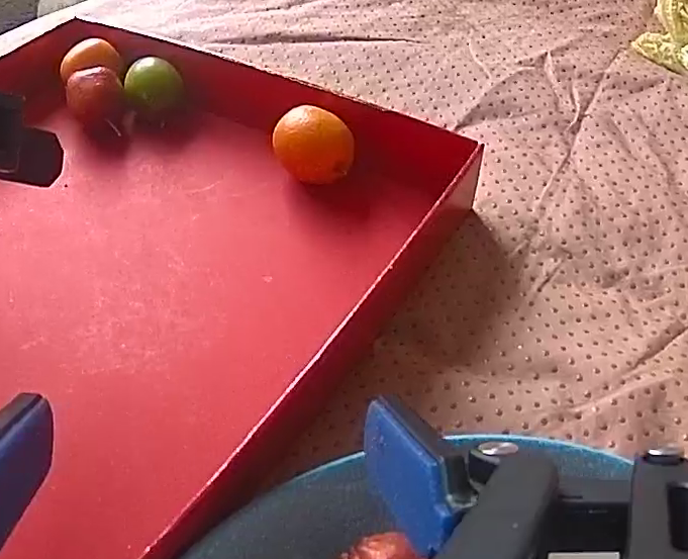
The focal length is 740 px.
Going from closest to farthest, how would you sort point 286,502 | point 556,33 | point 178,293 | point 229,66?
1. point 286,502
2. point 178,293
3. point 229,66
4. point 556,33

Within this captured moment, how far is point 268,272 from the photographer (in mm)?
289

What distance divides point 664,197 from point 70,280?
25.8cm

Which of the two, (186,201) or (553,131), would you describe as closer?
(186,201)

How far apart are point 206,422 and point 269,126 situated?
0.163 meters

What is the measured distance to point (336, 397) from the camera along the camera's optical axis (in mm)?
247

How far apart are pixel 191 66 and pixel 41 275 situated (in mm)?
135

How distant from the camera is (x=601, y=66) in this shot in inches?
15.35

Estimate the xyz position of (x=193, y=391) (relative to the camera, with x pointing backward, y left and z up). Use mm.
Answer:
(-247, 50, -38)

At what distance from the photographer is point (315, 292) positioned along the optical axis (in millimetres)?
281

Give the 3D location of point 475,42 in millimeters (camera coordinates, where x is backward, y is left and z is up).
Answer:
(-413, -78, 132)

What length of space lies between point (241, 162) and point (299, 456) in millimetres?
155

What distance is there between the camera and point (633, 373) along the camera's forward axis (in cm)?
25.2

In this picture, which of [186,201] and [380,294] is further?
[186,201]

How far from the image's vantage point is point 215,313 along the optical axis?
0.273m

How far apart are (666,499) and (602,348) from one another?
0.187m

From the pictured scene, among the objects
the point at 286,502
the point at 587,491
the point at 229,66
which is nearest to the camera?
the point at 587,491

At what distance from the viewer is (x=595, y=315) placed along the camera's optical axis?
279 millimetres

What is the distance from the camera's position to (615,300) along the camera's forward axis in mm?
287

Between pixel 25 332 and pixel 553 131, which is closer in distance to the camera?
pixel 25 332

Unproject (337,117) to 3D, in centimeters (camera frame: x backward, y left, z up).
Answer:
(-31.7, 0.2, 6.8)

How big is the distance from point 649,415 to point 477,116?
18.2 centimetres

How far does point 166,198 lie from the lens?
12.54 inches
